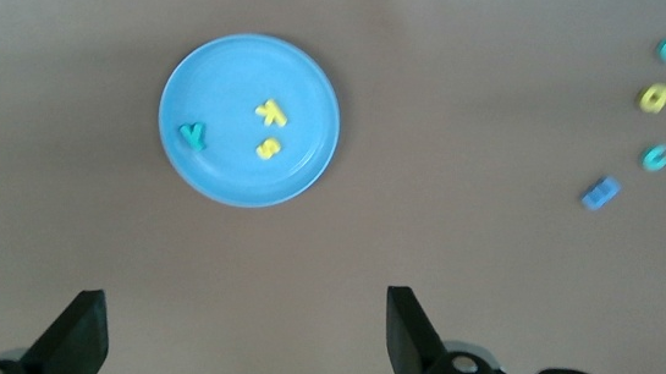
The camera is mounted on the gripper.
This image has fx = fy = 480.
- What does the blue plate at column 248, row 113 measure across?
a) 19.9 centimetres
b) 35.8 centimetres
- a)
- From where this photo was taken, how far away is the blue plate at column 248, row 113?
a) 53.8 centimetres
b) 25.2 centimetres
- a)
